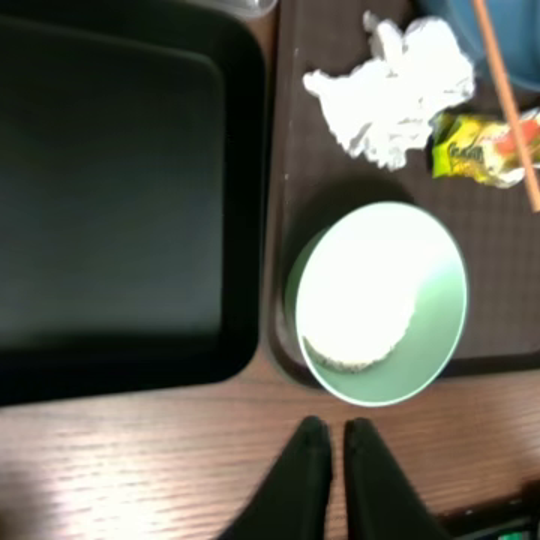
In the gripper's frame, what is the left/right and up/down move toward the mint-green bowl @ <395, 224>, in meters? 0.04 meters to the right; 0.04 meters down
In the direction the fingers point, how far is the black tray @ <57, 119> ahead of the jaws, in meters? 0.17 meters
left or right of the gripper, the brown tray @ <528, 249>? right
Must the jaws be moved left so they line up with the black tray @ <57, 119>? yep
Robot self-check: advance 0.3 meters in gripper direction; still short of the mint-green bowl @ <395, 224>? nope
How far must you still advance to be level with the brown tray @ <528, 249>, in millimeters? 300 millimeters
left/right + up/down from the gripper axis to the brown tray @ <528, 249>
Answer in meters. 0.16 meters to the right; 0.09 meters down
